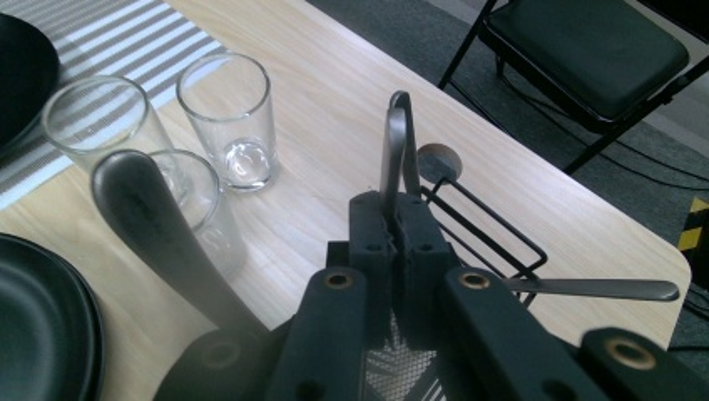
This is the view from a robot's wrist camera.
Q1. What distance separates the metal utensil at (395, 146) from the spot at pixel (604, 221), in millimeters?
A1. Approximately 359mm

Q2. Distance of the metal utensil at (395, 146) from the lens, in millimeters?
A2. Approximately 89mm

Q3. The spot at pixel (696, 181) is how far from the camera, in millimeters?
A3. Approximately 1256mm

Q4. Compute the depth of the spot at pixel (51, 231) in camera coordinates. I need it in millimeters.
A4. Approximately 301mm

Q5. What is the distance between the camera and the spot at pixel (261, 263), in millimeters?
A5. Approximately 306mm

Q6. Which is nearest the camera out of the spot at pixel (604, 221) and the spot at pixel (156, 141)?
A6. The spot at pixel (156, 141)

